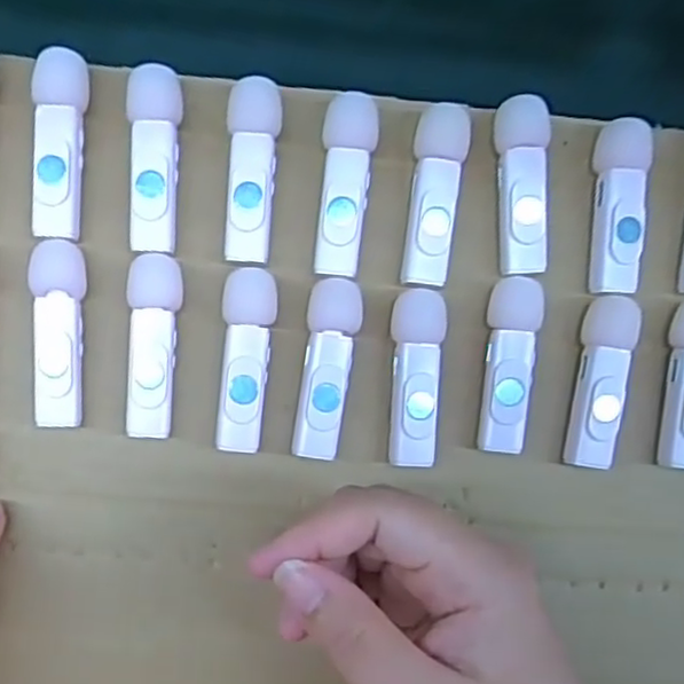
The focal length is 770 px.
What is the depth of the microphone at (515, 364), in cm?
28.7
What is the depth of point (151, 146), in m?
0.27
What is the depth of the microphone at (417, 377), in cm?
28.4
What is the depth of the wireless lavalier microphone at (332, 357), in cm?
27.9
